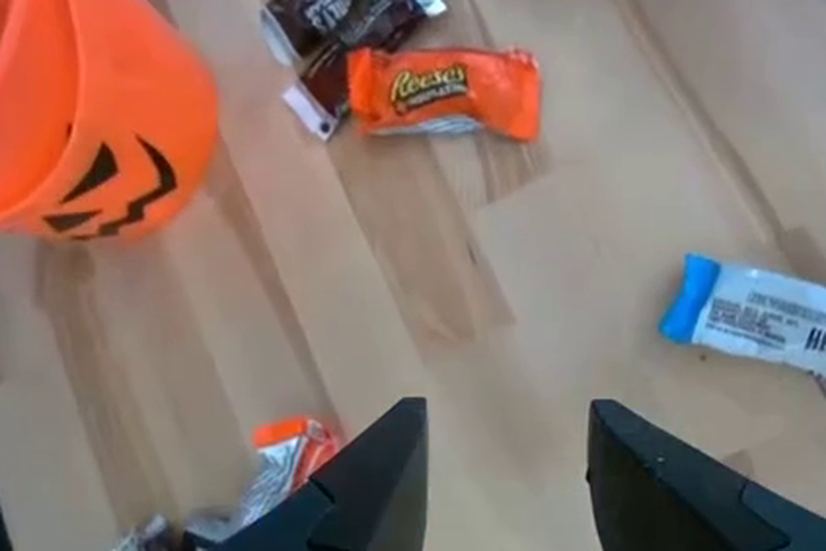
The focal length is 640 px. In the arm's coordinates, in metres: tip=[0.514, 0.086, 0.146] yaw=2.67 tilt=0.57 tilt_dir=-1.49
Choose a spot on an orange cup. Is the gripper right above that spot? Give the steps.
Orange cup: at (30, 100)
Spot straight below the gripper: (610, 417)
Error right in the image ≈ -0.159 m
Error up in the image ≈ 0.098 m
Image right, in the arm's axes = (cos(yaw), sin(yaw)) = (cos(2.67), sin(2.67)) = (-0.891, 0.454)
Image up, in the arm's axes = (-sin(yaw), cos(yaw)) = (-0.454, -0.891)
Move = error right * image right + error up * image up = -0.159 * (-0.891, 0.454) + 0.098 * (-0.454, -0.891) = (0.097, -0.160) m
New position = tip + move = (0.514, 0.086) + (0.097, -0.160) = (0.611, -0.074) m
Distance to move = sqrt(0.097^2 + (-0.160)^2) = 0.187 m
Lined up (within 0.02 m)? 0.187 >= 0.02, so no
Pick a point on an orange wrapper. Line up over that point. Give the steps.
Orange wrapper: at (450, 90)
Spot straight below the gripper: (610, 417)
Error right in the image ≈ -0.056 m
Error up in the image ≈ 0.129 m
Image right, in the arm's axes = (cos(yaw), sin(yaw)) = (cos(2.67), sin(2.67)) = (-0.891, 0.454)
Image up, in the arm's axes = (-sin(yaw), cos(yaw)) = (-0.454, -0.891)
Move = error right * image right + error up * image up = -0.056 * (-0.891, 0.454) + 0.129 * (-0.454, -0.891) = (-0.009, -0.140) m
New position = tip + move = (0.514, 0.086) + (-0.009, -0.140) = (0.505, -0.054) m
Distance to move = sqrt((-0.009)^2 + (-0.140)^2) = 0.140 m
Already lined up (within 0.02 m)? 0.140 >= 0.02, so no
